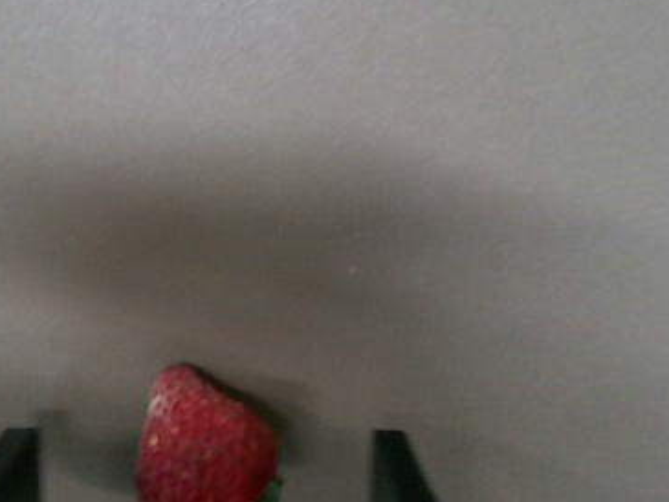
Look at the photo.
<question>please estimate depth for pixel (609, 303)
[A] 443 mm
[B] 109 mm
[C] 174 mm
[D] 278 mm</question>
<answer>C</answer>
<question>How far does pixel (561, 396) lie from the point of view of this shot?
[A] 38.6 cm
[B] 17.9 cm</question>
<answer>B</answer>
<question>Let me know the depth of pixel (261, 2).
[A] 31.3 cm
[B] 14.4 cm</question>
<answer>B</answer>
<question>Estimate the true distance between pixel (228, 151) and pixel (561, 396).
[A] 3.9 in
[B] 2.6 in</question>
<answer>A</answer>
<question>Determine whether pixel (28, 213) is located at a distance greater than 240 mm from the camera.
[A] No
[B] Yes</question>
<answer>A</answer>
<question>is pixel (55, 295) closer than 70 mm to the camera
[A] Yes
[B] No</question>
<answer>B</answer>
